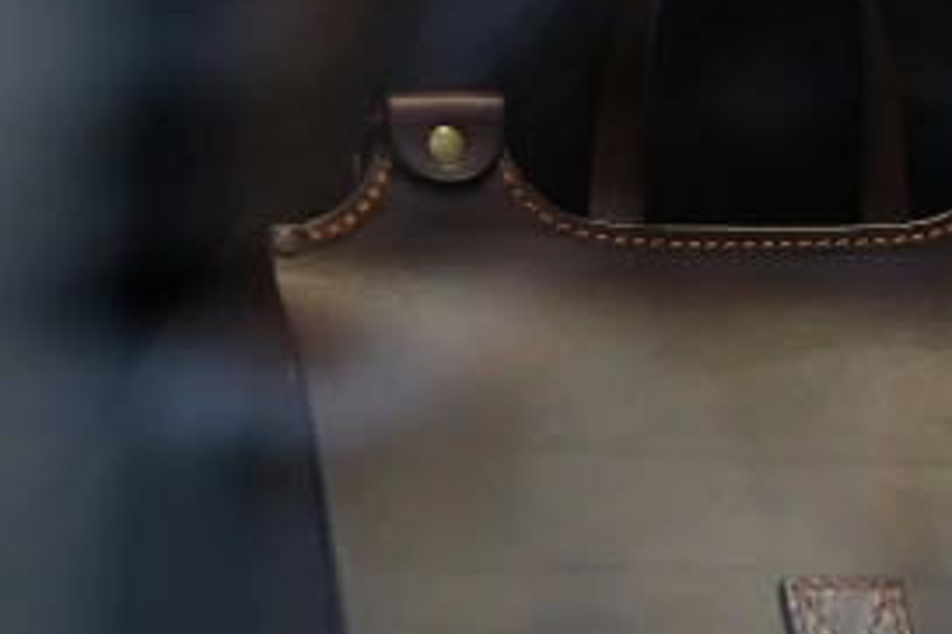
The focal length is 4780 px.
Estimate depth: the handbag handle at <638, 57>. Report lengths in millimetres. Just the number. 1194
